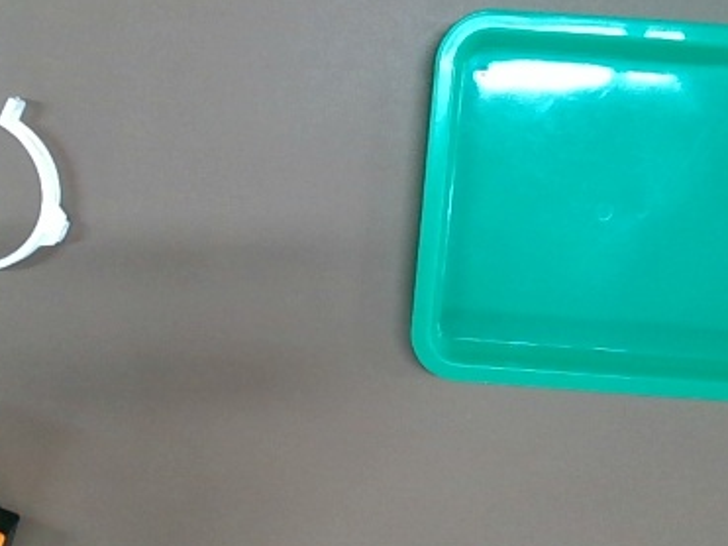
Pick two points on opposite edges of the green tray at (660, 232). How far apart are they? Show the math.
True size ≈ 26.3 cm
Opposite edges: (652, 396), (683, 22)
Apparent size = sqrt((683 - 652)^2 + (396 - 22)^2) = 375 px
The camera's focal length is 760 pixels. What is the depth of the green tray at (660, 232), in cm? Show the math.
Depth = focal length * true size / apparent size = 760 * 26.3 / 375 = 53.3 cm
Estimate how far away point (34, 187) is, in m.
0.576
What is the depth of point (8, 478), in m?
0.628
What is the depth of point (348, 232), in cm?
57.2
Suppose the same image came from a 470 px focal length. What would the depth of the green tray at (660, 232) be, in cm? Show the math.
Depth = focal length * true size / apparent size = 470 * 26.3 / 375 = 33.0 cm
